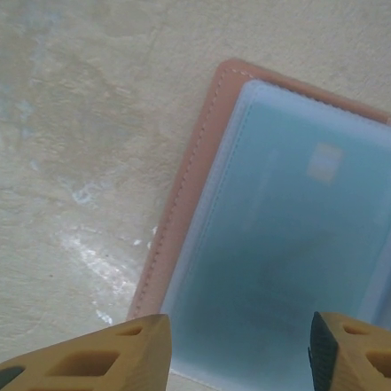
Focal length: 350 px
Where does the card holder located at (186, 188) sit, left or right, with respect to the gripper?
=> left
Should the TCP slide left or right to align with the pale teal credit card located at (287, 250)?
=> right
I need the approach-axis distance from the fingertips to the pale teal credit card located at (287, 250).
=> roughly 21 mm
